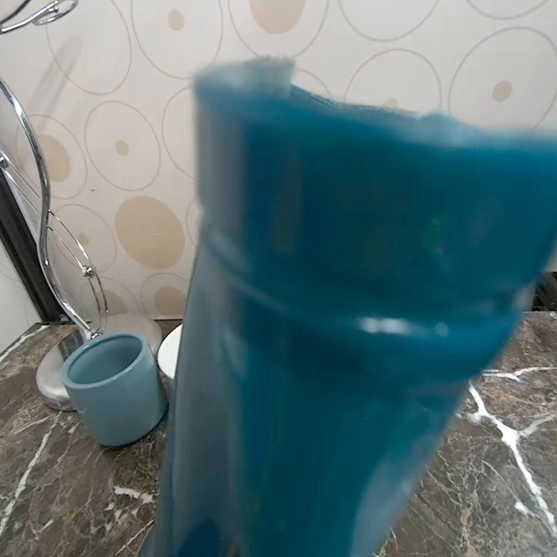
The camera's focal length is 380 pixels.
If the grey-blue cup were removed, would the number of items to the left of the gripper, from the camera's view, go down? yes
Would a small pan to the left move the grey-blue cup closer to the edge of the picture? no
